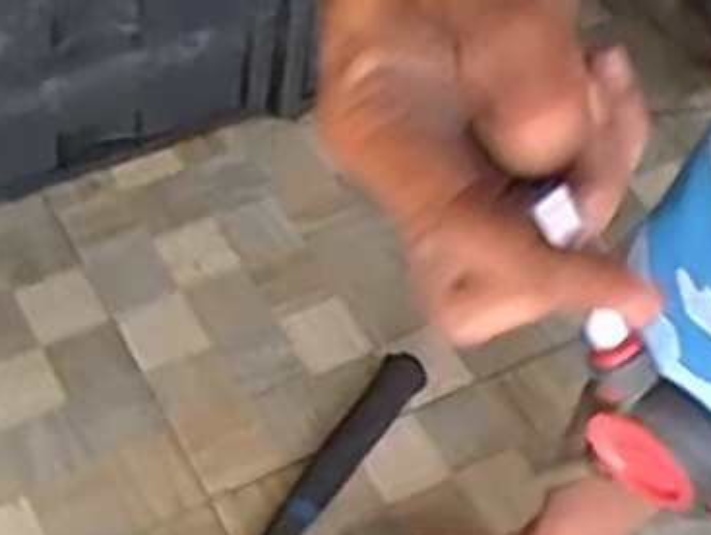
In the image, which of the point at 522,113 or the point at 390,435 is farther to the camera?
the point at 390,435

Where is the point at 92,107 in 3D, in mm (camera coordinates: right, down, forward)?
(-246, -149, 1258)

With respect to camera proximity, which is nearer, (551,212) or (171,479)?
(551,212)

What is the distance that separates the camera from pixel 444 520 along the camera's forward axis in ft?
3.759

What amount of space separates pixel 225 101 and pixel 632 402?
41.95 inches

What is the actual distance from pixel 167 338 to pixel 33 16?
30.5 centimetres

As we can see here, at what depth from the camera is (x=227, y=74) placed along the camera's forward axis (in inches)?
52.27

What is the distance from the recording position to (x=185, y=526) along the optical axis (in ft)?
3.667

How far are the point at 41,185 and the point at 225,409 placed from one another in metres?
0.295

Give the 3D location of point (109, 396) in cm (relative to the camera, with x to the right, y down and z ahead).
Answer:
(-21.3, 11.2, 117.2)

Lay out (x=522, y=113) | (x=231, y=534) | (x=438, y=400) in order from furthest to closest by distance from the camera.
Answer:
(x=438, y=400) > (x=231, y=534) > (x=522, y=113)

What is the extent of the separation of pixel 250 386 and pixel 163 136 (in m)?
0.286

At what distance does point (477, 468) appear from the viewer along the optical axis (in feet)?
3.843

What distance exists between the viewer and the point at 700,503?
331 millimetres

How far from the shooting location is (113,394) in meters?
1.172

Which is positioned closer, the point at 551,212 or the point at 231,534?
the point at 551,212

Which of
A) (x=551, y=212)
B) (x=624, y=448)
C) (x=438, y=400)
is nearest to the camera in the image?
(x=551, y=212)

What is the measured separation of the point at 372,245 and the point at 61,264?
302 millimetres

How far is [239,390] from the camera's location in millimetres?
1204

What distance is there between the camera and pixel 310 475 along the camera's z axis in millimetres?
1129

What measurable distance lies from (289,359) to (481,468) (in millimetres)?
200

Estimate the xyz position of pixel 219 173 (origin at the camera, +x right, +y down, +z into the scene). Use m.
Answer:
(-0.136, -0.094, 1.355)

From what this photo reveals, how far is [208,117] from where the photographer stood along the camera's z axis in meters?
1.358
